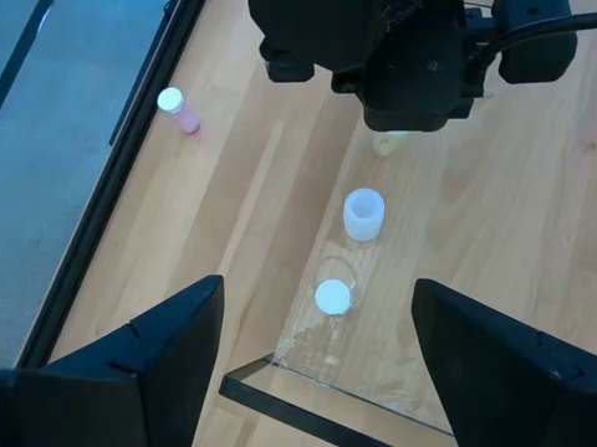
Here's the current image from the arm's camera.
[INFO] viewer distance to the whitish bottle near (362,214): 32.0 centimeters
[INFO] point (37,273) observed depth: 135.0 centimeters
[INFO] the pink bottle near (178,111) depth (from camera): 42.7 centimeters
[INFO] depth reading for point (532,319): 38.5 centimeters
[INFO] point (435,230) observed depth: 37.2 centimeters
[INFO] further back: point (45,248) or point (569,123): point (45,248)
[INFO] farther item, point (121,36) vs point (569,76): point (121,36)
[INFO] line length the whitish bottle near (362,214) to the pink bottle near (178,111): 23.7 centimeters
